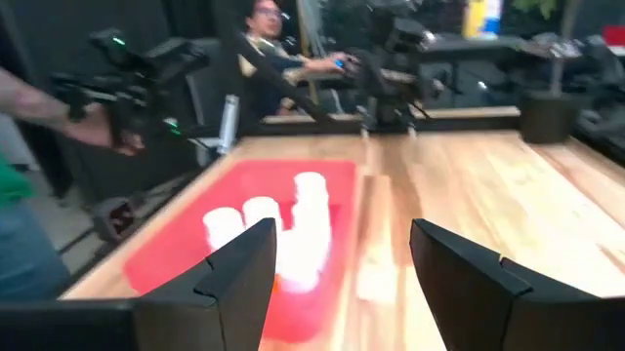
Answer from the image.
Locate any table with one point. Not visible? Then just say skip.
[439, 195]
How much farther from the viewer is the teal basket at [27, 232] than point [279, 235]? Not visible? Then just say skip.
skip
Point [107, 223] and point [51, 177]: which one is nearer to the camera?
point [107, 223]
